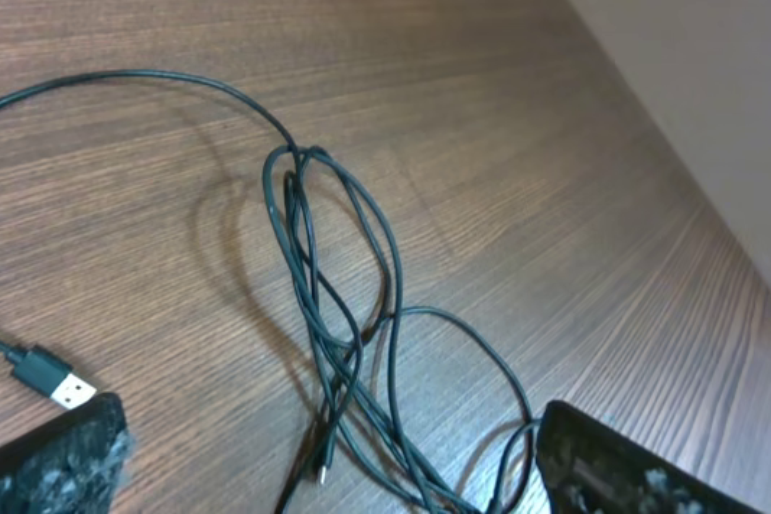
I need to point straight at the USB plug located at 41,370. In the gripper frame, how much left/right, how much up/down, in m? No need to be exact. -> Left: 0.12 m and down: 0.05 m.
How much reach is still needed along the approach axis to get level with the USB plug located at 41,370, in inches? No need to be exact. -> 3 in.
